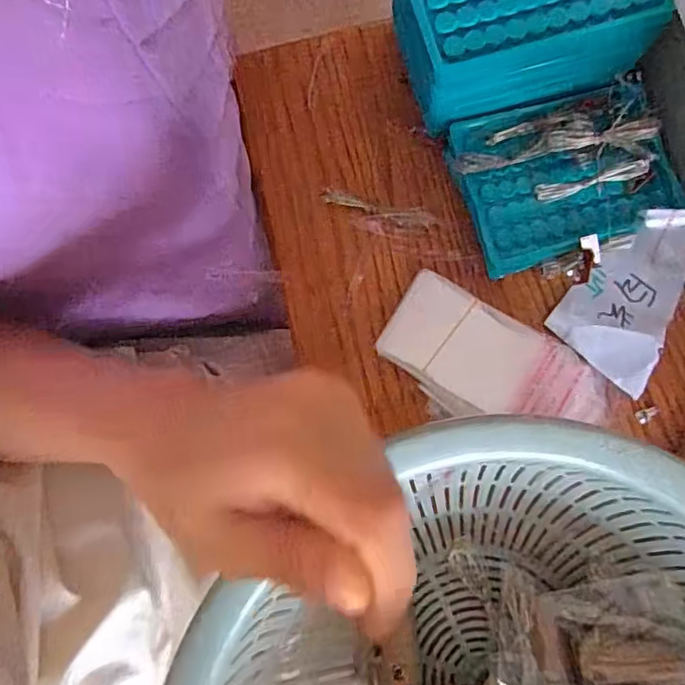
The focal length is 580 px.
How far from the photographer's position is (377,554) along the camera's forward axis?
0.155m

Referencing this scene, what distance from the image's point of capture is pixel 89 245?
0.289 meters

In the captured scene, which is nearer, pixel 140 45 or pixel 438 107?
pixel 140 45

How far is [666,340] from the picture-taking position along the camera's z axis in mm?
353

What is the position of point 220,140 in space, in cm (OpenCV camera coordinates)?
(-6.4, -10.8, 29.9)

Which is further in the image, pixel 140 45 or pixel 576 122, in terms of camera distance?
pixel 576 122

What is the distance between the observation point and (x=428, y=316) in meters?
0.364

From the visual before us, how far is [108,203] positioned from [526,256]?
237 millimetres

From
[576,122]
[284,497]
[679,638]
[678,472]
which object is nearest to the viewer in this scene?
[284,497]

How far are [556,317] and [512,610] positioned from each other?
0.167 m

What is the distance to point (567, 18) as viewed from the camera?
0.281 m

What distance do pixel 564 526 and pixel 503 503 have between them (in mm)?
35

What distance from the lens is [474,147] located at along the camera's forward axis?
0.346 m

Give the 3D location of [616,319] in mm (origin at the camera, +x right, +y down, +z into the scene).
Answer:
(173, -16, 355)

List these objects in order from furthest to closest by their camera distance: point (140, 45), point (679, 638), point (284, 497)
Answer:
point (679, 638) → point (140, 45) → point (284, 497)

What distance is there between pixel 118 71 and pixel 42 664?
268 millimetres

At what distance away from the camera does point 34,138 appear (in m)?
0.204

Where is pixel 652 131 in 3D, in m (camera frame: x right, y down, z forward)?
(0.181, -0.123, 0.313)

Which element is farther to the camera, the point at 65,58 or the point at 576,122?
the point at 576,122

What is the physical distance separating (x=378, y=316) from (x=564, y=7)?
20.6cm

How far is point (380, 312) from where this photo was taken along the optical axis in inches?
14.53

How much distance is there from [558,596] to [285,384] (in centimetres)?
22.5

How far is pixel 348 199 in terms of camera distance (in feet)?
1.204
